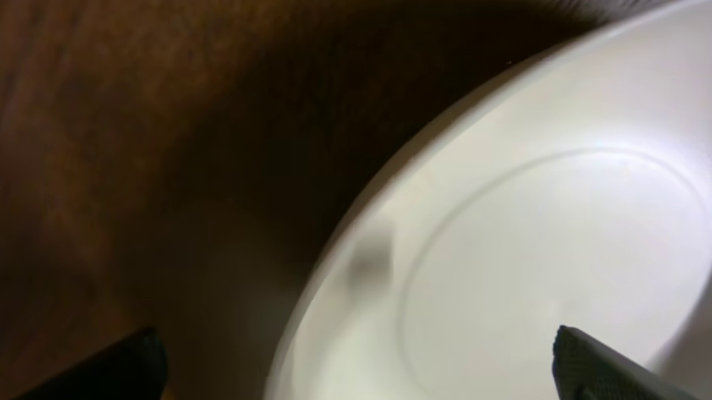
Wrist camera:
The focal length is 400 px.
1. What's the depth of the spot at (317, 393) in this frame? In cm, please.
13.9
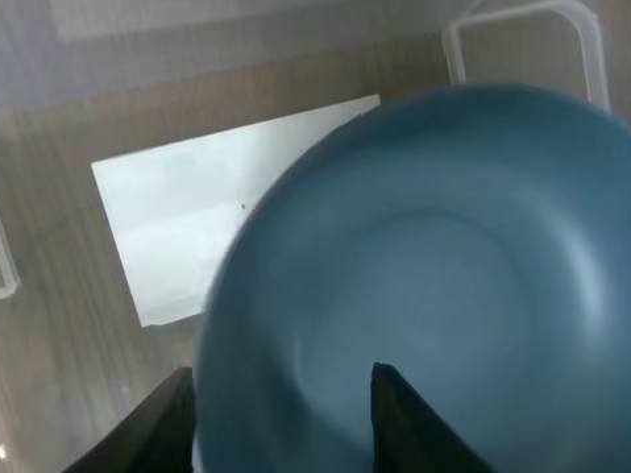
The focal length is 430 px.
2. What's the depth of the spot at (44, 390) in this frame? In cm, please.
16.7
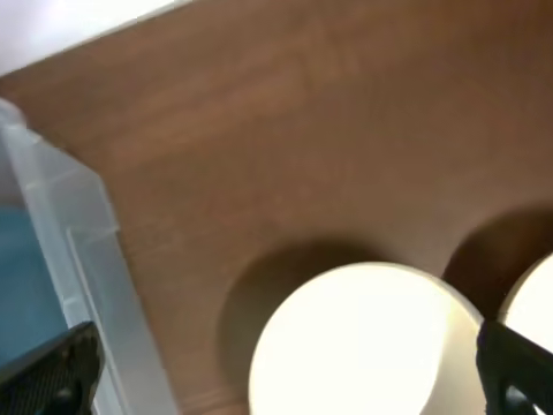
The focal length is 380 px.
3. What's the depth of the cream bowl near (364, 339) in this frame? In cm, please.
34.2
